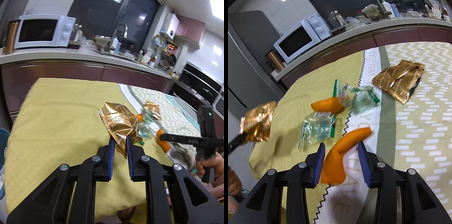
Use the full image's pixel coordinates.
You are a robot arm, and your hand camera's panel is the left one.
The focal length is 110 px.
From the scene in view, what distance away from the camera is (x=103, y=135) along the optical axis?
23.2 centimetres

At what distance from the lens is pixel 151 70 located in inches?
43.53

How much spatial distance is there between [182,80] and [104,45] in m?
1.745

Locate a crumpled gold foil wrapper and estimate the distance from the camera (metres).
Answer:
[120,123], 0.127 metres

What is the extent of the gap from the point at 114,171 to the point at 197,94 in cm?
193.4

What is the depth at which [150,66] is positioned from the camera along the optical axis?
171.2cm

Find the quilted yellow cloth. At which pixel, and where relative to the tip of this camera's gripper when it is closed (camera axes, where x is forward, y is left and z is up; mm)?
(58, 120), offset (90, 130, 14)

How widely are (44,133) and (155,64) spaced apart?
222.9 cm

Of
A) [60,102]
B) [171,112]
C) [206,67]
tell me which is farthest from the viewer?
[206,67]

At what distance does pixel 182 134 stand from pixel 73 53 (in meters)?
0.698

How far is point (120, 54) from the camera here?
1.341 meters

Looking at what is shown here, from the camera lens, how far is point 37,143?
15.6cm

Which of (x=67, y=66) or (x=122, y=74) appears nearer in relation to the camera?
(x=67, y=66)

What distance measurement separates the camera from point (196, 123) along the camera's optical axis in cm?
48.2

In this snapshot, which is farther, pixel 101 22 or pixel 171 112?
pixel 101 22

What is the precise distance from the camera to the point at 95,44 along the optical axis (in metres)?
1.031

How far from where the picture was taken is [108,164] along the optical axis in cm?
7.6

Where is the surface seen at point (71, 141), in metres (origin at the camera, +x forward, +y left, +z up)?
(0.190, 0.079, -0.056)

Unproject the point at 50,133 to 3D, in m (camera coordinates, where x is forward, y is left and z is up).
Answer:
(0.186, 0.124, -0.042)
